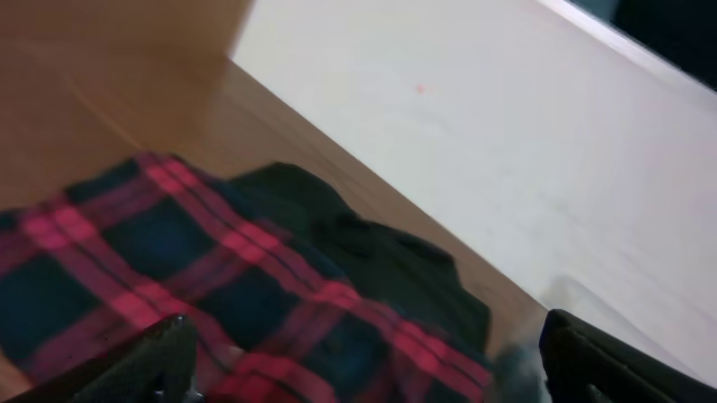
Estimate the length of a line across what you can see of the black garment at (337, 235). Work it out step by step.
Physical span ≈ 32.4 cm
Edge pixels: (239, 178), (489, 323)
Span in the image = sqrt((489 - 239)^2 + (323 - 178)^2) = 289 px
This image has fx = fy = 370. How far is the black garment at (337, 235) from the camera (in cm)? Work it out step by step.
Depth = focal length * physical span / span in the image = 370 * 32.4 / 289 = 41.5 cm
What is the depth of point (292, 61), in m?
0.654
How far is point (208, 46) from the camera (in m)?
0.635
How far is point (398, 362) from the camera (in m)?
0.218
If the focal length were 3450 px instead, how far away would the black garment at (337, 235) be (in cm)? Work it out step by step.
Depth = focal length * physical span / span in the image = 3450 * 32.4 / 289 = 386.8 cm
